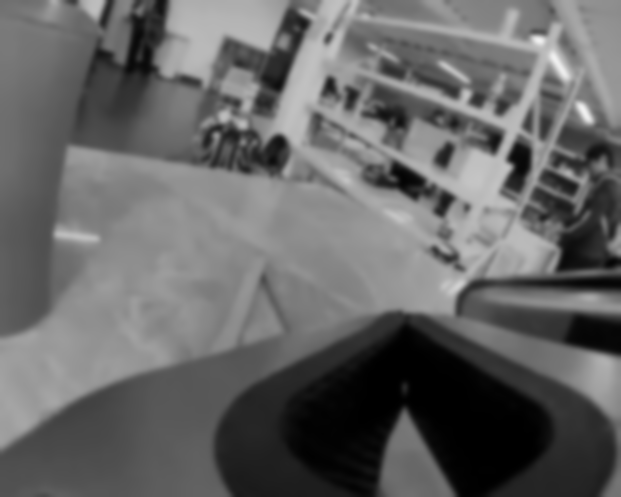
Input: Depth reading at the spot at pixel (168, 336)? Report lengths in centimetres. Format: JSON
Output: {"result_cm": 32}
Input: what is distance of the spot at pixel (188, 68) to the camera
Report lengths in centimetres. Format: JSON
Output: {"result_cm": 497}
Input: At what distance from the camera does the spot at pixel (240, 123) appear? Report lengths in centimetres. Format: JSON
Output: {"result_cm": 230}
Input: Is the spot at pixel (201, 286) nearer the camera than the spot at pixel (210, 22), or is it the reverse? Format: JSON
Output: {"result": "spot at pixel (201, 286)"}
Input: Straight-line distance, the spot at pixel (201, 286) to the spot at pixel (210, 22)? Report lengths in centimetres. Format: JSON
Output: {"result_cm": 575}
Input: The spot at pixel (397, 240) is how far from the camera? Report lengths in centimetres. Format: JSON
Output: {"result_cm": 71}
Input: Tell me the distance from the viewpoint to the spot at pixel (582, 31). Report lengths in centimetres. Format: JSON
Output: {"result_cm": 197}
